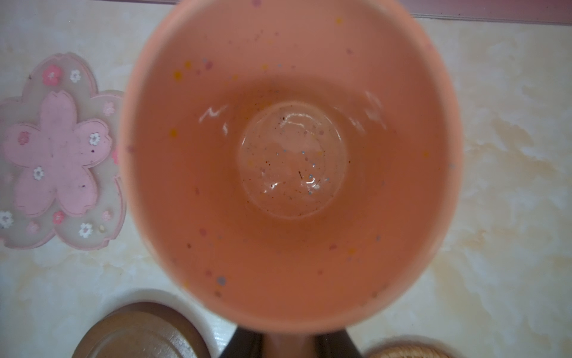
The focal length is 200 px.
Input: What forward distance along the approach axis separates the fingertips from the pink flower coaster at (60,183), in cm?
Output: In the gripper's forward direction, the gap from the tips to the pink flower coaster at (60,183) measures 8.4 centimetres.
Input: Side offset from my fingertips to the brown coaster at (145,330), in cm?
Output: The lateral shift required before the jaws line up with the brown coaster at (145,330) is 10.3 centimetres to the left.
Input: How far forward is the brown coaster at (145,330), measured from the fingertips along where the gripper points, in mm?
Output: The forward offset of the brown coaster at (145,330) from the gripper's fingertips along the gripper's axis is 21 millimetres.
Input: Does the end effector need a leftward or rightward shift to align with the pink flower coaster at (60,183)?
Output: To line up with the pink flower coaster at (60,183), the gripper must shift left.
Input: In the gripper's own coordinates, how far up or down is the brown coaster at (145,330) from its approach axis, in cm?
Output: For the arm to point straight at the brown coaster at (145,330), its up/down shift in the tool frame is 7.5 centimetres down.
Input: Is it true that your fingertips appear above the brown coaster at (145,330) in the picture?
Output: Yes.
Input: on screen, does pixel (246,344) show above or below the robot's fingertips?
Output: In the 2D image, pixel (246,344) is below the robot's fingertips.
